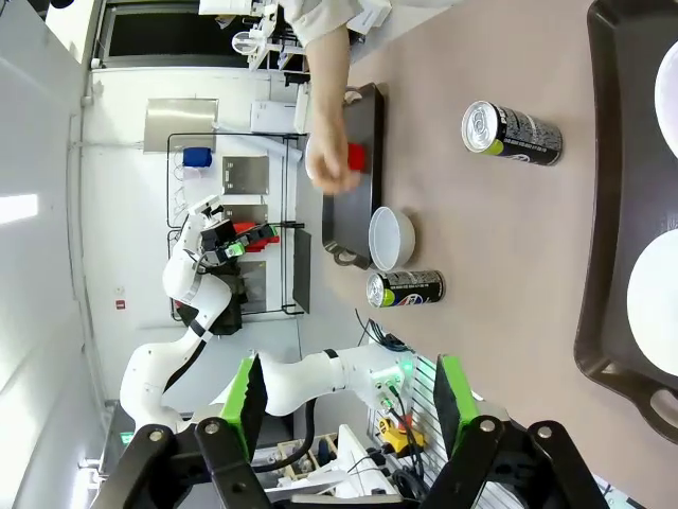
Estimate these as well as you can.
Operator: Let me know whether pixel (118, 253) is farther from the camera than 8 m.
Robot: No
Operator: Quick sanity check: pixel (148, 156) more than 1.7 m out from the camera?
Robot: Yes
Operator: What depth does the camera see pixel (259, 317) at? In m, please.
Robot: 4.44 m
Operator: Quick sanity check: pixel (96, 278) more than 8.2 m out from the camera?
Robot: No
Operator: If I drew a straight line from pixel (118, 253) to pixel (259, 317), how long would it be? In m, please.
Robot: 1.85 m
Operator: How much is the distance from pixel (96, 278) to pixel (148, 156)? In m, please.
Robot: 1.56 m
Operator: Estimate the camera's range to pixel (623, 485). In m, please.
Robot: 0.28 m
